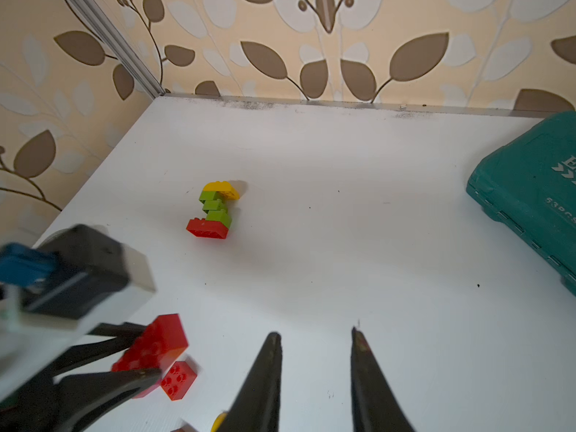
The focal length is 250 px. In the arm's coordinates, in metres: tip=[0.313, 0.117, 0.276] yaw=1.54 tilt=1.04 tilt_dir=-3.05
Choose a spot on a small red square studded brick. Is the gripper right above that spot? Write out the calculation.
Small red square studded brick: pixel (179, 378)
Where the gripper would land: (354, 369)
Offset right in the picture ≈ -0.242 m
Offset up in the picture ≈ -0.011 m
Picture right, in the arm's axes = (cos(yaw), sin(yaw)) = (cos(1.54), sin(1.54)) = (0.031, 1.000)
Picture up, in the arm's axes = (-sin(yaw), cos(yaw)) = (-1.000, 0.031)
Move = offset right × picture right + offset up × picture up = -0.242 × (0.031, 1.000) + (-0.011) × (-1.000, 0.031) = (0.003, -0.242) m
Target = tip + move = (0.313, 0.117) + (0.003, -0.242) = (0.316, -0.125) m
Distance to move = √(0.003² + (-0.242)²) = 0.242 m
Lined up (within 0.02 m)? 0.242 ≥ 0.02, so no
